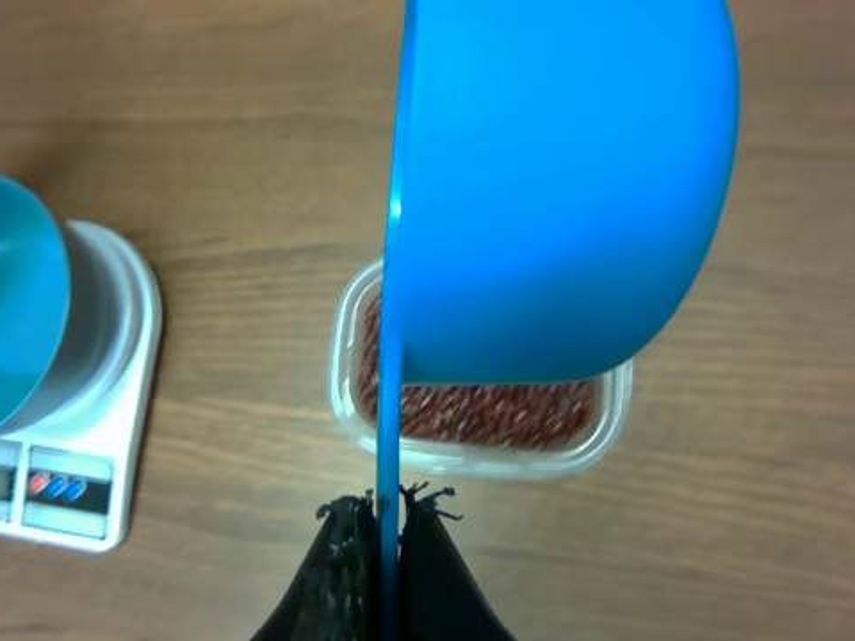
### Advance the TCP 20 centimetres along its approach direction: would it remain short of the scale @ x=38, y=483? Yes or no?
Yes

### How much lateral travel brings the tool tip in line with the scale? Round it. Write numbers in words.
Left: twenty-five centimetres

